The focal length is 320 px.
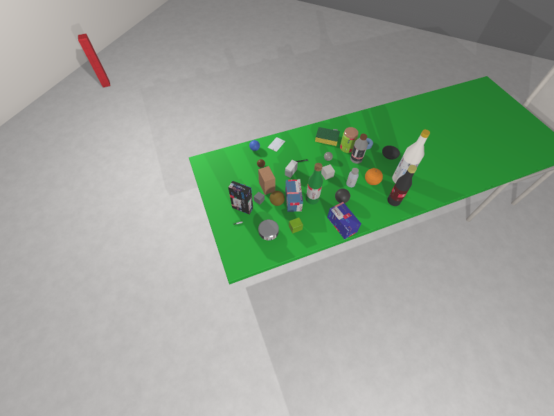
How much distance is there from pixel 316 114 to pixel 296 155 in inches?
48.14

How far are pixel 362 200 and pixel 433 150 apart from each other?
0.504 metres

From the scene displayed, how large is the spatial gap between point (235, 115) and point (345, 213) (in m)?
1.665

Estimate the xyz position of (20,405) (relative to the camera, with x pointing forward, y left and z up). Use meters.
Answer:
(1.525, 1.232, -0.950)

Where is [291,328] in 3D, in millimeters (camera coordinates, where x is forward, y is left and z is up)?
(1730, -81, -658)

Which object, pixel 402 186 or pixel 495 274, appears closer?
pixel 402 186

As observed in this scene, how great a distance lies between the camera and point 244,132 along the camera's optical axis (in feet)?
8.294

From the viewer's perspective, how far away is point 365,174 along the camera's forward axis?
146.0cm

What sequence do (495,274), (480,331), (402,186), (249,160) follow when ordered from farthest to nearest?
(495,274) → (480,331) → (249,160) → (402,186)

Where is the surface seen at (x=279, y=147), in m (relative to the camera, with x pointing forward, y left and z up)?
(1.605, -0.012, 0.306)

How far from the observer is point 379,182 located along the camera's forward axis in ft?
4.745

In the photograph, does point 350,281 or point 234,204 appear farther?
point 350,281

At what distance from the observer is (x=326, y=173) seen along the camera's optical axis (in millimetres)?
1462

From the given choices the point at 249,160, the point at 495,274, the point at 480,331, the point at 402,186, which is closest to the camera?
the point at 402,186

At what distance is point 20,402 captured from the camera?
1533mm

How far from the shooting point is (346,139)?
151.7cm

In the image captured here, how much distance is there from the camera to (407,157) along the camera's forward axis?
134.9cm

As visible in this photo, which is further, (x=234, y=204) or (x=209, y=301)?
(x=209, y=301)

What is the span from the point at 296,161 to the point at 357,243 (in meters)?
0.806

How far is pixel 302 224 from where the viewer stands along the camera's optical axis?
1.315m

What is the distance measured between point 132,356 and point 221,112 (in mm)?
1879

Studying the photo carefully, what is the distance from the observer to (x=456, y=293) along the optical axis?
1.846 m

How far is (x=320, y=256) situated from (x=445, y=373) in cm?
87.6
